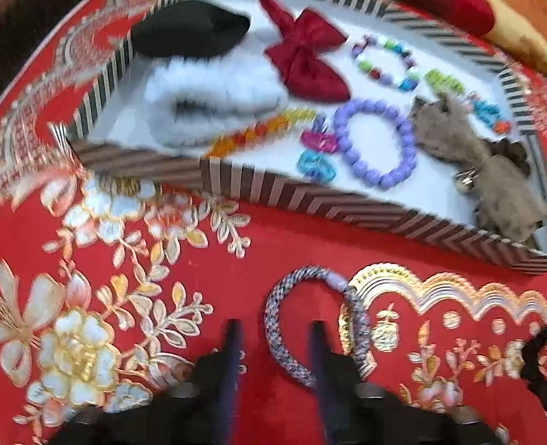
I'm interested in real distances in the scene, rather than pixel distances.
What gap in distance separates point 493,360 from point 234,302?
17.1cm

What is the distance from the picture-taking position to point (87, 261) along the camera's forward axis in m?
0.152

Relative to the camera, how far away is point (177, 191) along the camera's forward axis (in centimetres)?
17.4

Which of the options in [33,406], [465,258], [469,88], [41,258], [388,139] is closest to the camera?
[33,406]

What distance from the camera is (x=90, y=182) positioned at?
0.559ft

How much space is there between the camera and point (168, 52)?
0.522ft

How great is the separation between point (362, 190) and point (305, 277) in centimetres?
6.7

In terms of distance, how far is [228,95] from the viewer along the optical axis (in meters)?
0.164

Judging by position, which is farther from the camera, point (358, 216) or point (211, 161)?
point (358, 216)

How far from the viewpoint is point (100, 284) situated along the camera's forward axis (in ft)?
0.487

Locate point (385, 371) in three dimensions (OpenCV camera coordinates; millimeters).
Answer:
(60, 78, 150)

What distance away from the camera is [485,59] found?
0.253 meters

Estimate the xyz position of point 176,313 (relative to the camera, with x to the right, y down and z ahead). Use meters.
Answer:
(-0.048, 0.044, 0.149)

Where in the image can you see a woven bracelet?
[274, 320]

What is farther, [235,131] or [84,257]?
[235,131]

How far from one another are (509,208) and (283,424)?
18.1 cm

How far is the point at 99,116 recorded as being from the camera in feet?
0.540

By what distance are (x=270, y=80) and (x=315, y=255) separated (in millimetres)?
104
